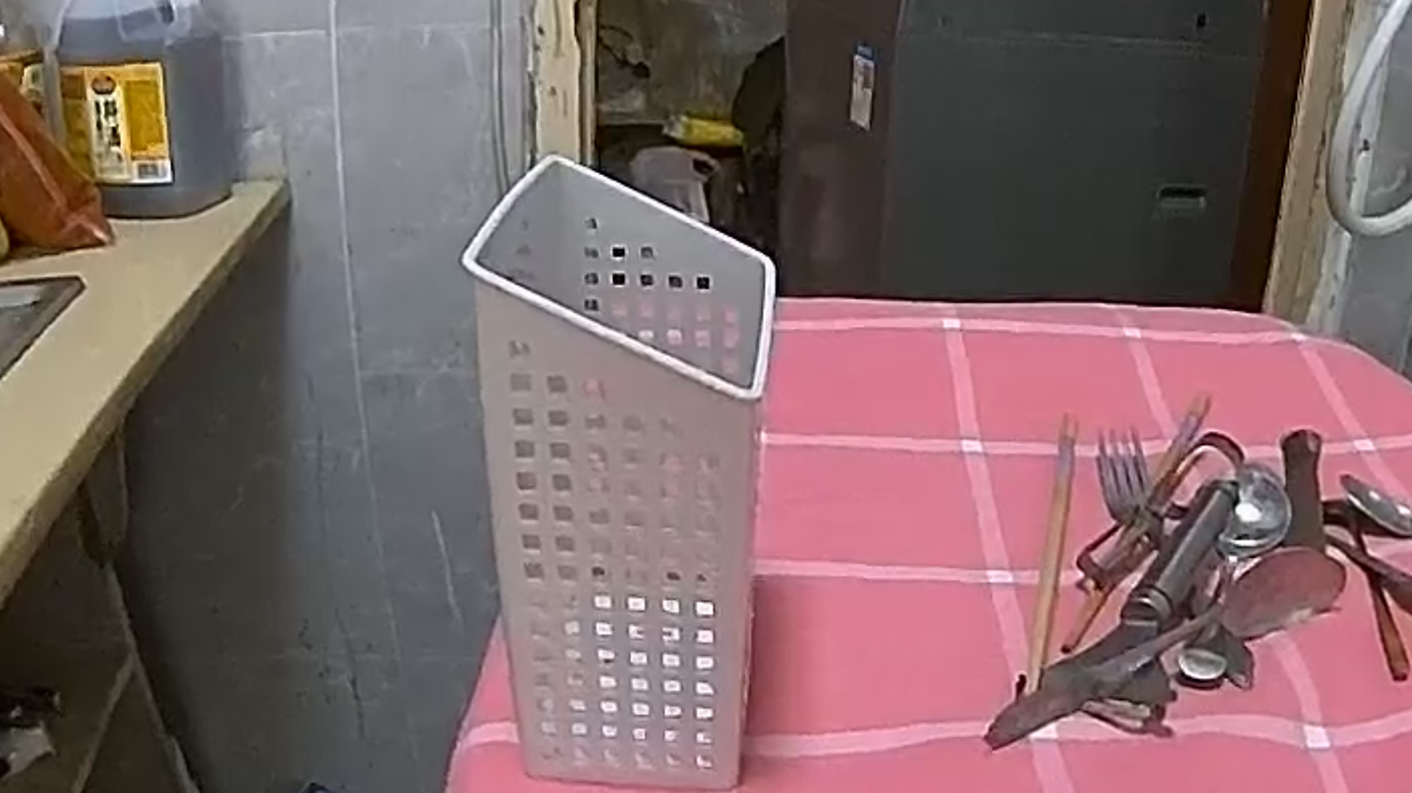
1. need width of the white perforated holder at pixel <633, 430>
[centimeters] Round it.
approx. 7cm
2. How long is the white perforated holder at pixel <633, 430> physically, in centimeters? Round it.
approx. 19cm
